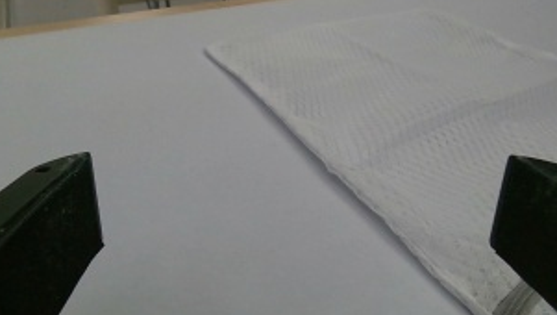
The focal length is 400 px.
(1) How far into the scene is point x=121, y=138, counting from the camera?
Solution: 268 millimetres.
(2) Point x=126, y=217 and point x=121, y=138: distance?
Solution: 75 millimetres.
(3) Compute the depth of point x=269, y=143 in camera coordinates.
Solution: 269 millimetres.
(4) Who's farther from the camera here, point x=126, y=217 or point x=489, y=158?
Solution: Point x=489, y=158.
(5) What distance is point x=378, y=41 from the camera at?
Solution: 413 millimetres.
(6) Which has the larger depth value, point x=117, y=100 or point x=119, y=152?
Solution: Point x=117, y=100.
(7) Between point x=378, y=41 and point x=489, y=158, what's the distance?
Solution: 187 millimetres.
